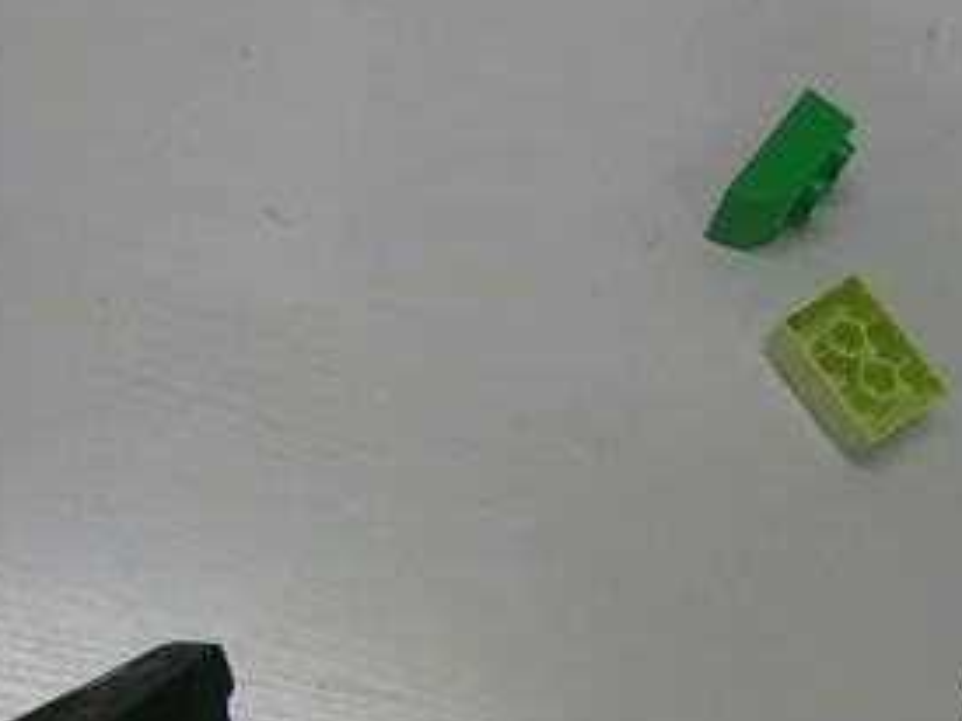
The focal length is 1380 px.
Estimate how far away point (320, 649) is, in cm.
38.5
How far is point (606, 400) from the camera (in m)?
0.42
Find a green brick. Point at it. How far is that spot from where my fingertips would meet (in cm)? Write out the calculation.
Where the fingertips would meet: at (591, 688), depth ≈ 14.9 cm
Green brick: at (851, 365), depth ≈ 42.0 cm
Ahead = object depth - fingertip depth = 42.0 - 14.9 = 27.1 cm
Right of the fingertips ≈ 6.9 cm
Down from the fingertips ≈ -6.8 cm
Total distance = sqrt(ahead^2 + right^2 + down^2) = sqrt(27.1^2 + 6.9^2 + (-6.8)^2) = 28.8 cm
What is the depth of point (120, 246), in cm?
40.5
